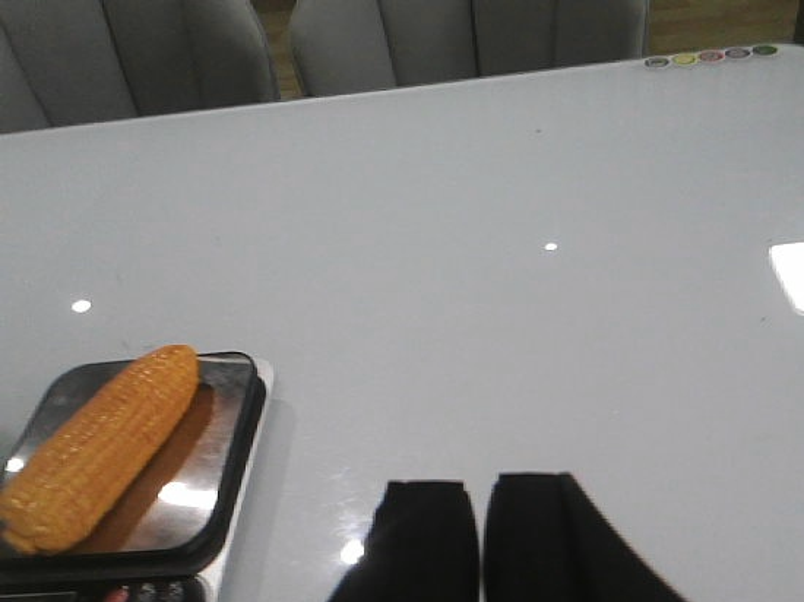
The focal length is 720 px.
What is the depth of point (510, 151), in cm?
67.6
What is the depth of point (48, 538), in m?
0.35
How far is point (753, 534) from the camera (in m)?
0.36
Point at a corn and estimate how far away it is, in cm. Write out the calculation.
Location: (76, 475)
Edge pixels: (69, 420), (136, 476)
Apparent size = sqrt((136 - 69)^2 + (476 - 420)^2) = 87 px
Actual size ≈ 4.5 cm
Distance from the camera = focal length * actual size / apparent size = 720 * 4.5 / 87 = 37.2 cm
